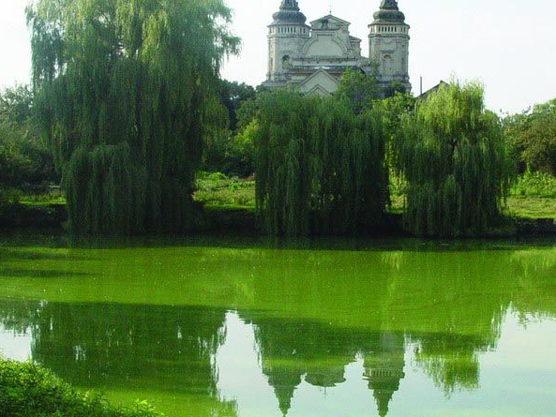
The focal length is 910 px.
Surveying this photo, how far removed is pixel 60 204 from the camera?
112 ft

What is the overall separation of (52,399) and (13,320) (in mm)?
6886

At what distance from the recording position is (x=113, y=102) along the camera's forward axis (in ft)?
93.8

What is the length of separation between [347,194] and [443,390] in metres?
20.1

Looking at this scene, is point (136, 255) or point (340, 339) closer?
point (340, 339)

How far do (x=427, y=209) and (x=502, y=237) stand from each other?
10.3 feet

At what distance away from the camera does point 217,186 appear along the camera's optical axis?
39489mm

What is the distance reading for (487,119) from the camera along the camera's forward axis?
3014cm

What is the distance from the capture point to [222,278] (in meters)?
19.9

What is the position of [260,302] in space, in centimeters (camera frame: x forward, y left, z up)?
(1680, 32, -172)

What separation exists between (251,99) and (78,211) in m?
35.6

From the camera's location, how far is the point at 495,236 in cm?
3049

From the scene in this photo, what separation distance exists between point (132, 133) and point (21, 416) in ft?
73.3

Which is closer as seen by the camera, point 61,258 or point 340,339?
point 340,339

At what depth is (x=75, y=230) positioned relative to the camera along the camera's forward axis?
1132 inches

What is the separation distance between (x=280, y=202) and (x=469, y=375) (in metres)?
19.0

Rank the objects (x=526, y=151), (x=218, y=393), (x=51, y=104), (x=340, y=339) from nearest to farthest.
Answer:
(x=218, y=393) < (x=340, y=339) < (x=51, y=104) < (x=526, y=151)

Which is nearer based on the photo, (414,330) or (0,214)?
(414,330)

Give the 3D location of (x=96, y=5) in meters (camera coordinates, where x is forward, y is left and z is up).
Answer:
(29.29, 5.74, 6.44)

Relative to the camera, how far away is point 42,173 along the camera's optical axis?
134 feet

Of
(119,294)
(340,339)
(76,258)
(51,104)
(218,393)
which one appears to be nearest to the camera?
(218,393)

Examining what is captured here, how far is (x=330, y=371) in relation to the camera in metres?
11.2

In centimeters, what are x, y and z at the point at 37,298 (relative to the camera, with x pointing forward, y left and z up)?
(1659, 430, -161)
